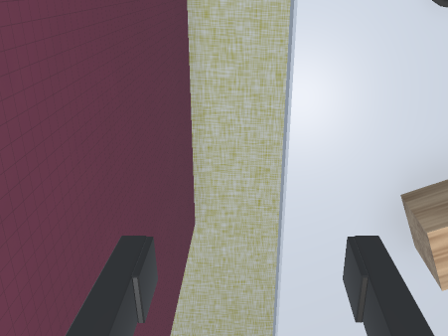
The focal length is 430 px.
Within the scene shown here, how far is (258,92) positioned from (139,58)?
543 millimetres

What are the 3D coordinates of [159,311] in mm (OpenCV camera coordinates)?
(-109, 245, 744)

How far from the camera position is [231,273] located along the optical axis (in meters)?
1.312

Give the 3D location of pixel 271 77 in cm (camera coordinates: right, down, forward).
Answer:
(11.9, -22.7, 106.3)

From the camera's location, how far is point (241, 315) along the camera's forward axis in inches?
54.18

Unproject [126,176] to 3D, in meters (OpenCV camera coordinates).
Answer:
(-0.117, 0.010, 0.527)

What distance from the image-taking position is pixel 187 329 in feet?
4.625

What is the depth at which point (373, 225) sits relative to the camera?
0.334 metres

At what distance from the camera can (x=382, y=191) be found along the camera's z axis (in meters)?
0.322

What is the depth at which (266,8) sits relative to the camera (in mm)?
999

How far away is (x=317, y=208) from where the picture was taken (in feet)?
1.085

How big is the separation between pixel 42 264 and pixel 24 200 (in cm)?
5.5

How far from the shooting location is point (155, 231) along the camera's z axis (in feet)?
2.294

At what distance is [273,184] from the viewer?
46.54 inches

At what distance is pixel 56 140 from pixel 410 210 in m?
0.269

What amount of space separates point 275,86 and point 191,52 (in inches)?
8.80
